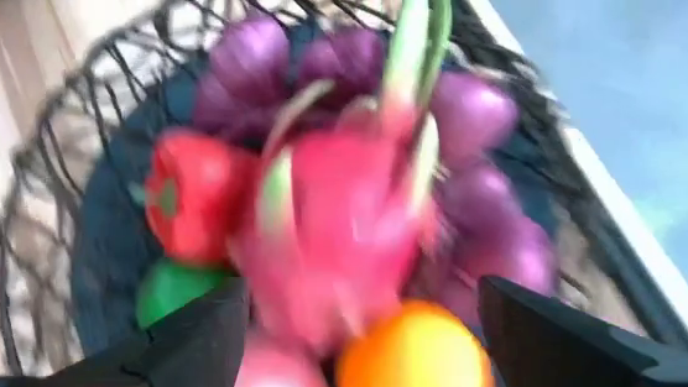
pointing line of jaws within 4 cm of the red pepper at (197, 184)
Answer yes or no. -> No.
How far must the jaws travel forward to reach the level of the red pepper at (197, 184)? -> ~10.3 cm.
